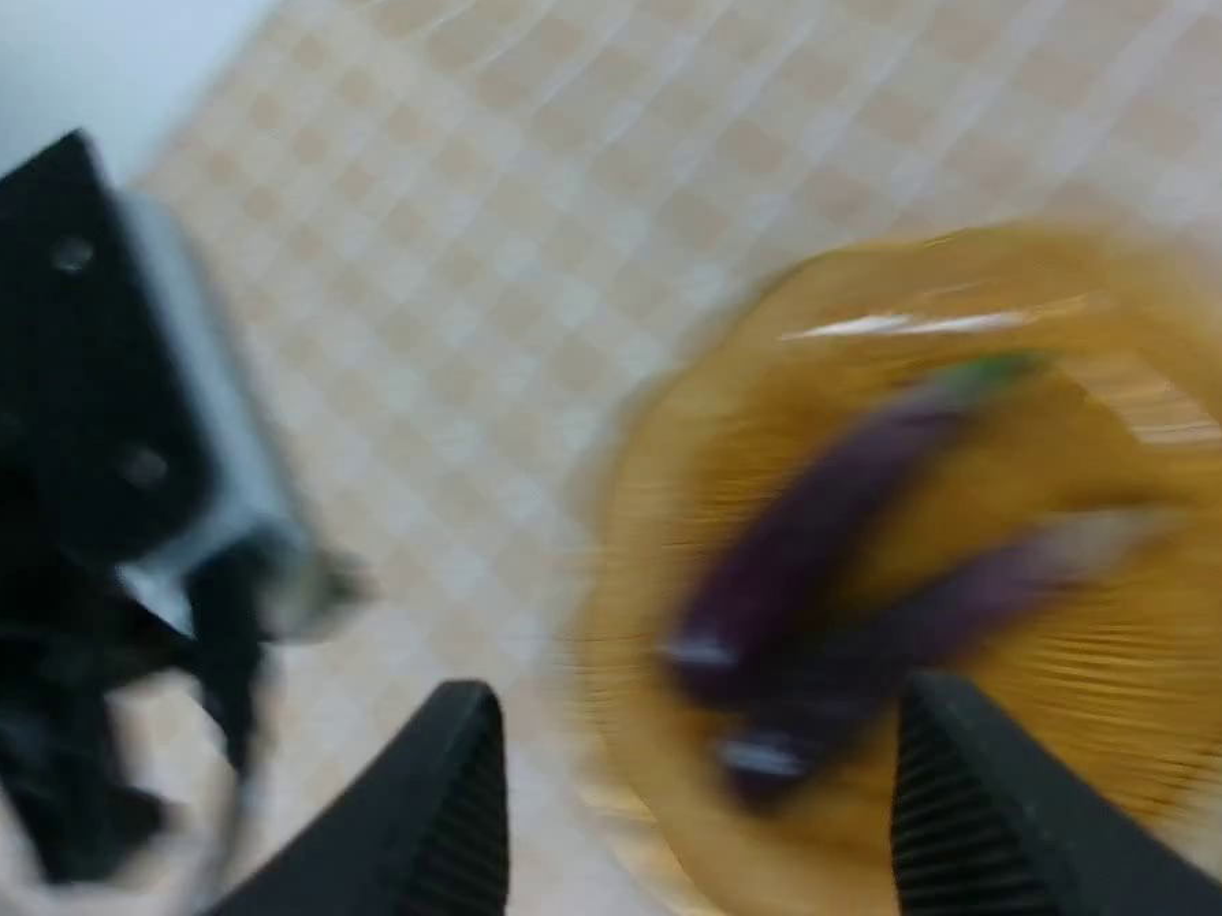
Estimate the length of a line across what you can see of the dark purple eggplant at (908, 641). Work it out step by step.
Real span ≈ 14.4 cm
Endpoints: (726, 769), (1095, 511)
Span in the image = sqrt((1095 - 726)^2 + (769 - 511)^2) = 450 px
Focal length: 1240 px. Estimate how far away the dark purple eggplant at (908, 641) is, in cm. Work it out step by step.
Distance from the camera = focal length * real span / span in the image = 1240 * 14.4 / 450 = 39.7 cm
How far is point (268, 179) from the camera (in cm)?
67.7
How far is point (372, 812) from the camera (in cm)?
9.0
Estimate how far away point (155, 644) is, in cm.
22.9
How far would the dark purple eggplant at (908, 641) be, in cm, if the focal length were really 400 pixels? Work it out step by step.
Distance from the camera = focal length * real span / span in the image = 400 * 14.4 / 450 = 12.8 cm
